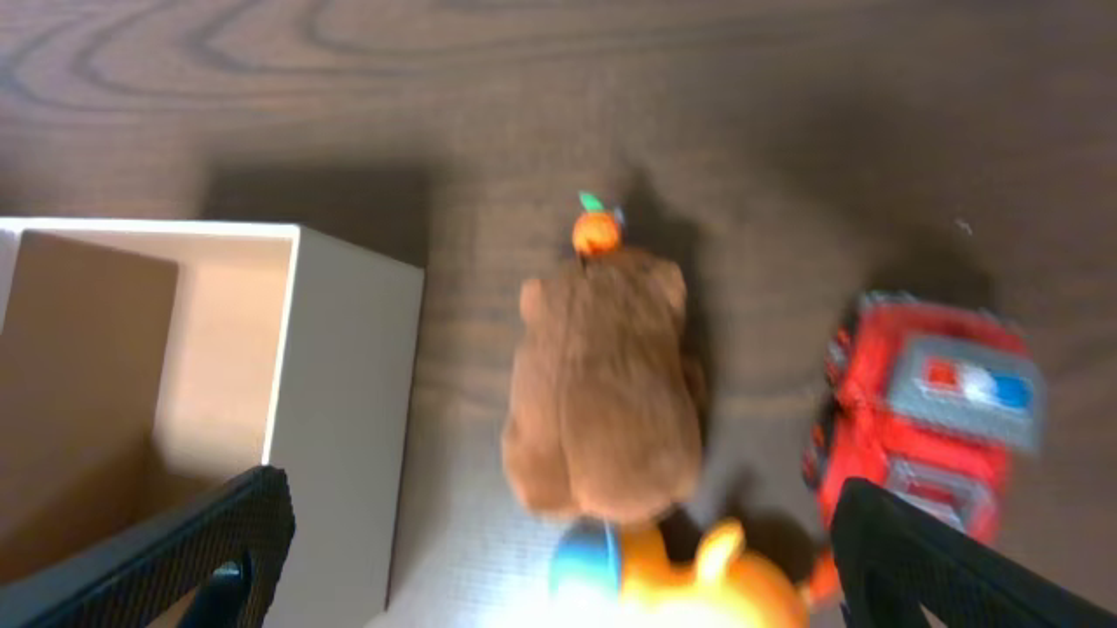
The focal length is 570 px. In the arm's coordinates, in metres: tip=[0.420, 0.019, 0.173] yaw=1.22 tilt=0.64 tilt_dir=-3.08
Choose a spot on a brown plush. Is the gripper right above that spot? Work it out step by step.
Brown plush: pixel (603, 443)
Spot straight below the gripper: (648, 454)
Offset right in the image ≈ -0.015 m
Offset up in the image ≈ 0.004 m
Image right, in the arm's axes = (cos(yaw), sin(yaw)) = (cos(1.22), sin(1.22)) = (0.344, 0.939)
Image up, in the arm's axes = (-sin(yaw), cos(yaw)) = (-0.939, 0.344)
Move = offset right × image right + offset up × image up = -0.015 × (0.344, 0.939) + 0.004 × (-0.939, 0.344) = (-0.009, -0.013) m
Target = tip + move = (0.420, 0.019) + (-0.009, -0.013) = (0.411, 0.006) m
Distance to move = √((-0.009)² + (-0.013)²) = 0.016 m
Lined up (within 0.02 m)? 0.016 < 0.02, so yes
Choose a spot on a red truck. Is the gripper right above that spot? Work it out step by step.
Red truck: pixel (925, 424)
Spot straight below the gripper: (648, 454)
Offset right in the image ≈ 0.091 m
Offset up in the image ≈ 0.012 m
Image right, in the arm's axes = (cos(yaw), sin(yaw)) = (cos(1.22), sin(1.22)) = (0.344, 0.939)
Image up, in the arm's axes = (-sin(yaw), cos(yaw)) = (-0.939, 0.344)
Move = offset right × image right + offset up × image up = 0.091 × (0.344, 0.939) + 0.012 × (-0.939, 0.344) = (0.020, 0.090) m
Target = tip + move = (0.420, 0.019) + (0.020, 0.090) = (0.440, 0.109) m
Distance to move = √(0.020² + 0.090²) = 0.092 m
Lined up (within 0.02 m)? 0.092 ≥ 0.02, so no
